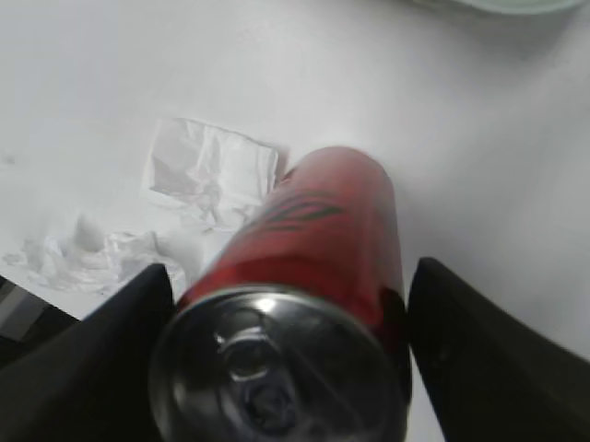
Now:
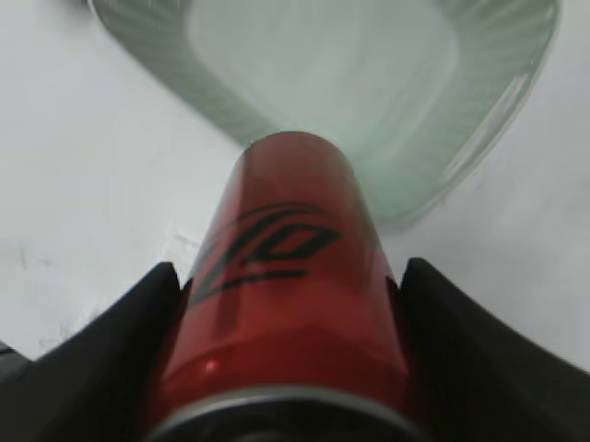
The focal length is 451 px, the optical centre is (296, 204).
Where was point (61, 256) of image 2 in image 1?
[18, 125]
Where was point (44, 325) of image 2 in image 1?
[18, 223]
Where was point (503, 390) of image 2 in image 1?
on the gripper
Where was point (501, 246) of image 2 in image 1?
out of view
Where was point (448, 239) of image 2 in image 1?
out of view
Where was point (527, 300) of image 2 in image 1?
out of view
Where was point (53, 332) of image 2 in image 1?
[31, 232]
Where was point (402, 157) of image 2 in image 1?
out of view
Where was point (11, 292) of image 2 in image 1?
out of view
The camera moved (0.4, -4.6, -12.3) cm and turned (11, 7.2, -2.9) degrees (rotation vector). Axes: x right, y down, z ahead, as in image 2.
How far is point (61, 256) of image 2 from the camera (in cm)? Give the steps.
In image 1: (18, 125)
Lens distortion: small
Without the rotation = (18, 125) rotated by (-11, -7.2, 2.9) degrees = (-58, 193)
Shift in x = -58 - 61 = -119 px
Pixels from centre = -58 - 296 = -354 px
Depth = (focal length · move right - pixels from centre · move ahead) / shift = (451 · 0.4 - (-354) · (-12.3)) / (-119) = (180.4 - 4354.2) / (-119) = -4173.8 / (-119) = 35.1 cm
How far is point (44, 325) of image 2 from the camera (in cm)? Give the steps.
In image 1: (18, 223)
Lens distortion: small
Without the rotation = (18, 223) rotated by (-11, -7.2, 2.9) degrees = (-79, 300)
Shift in x = -79 - 44 = -123 px
Pixels from centre = -79 - 296 = -375 px
Depth = (focal length · move right - pixels from centre · move ahead) / shift = (451 · 0.4 - (-375) · (-12.3)) / (-123) = (180.4 - 4612.5) / (-123) = -4432.1 / (-123) = 36.0 cm
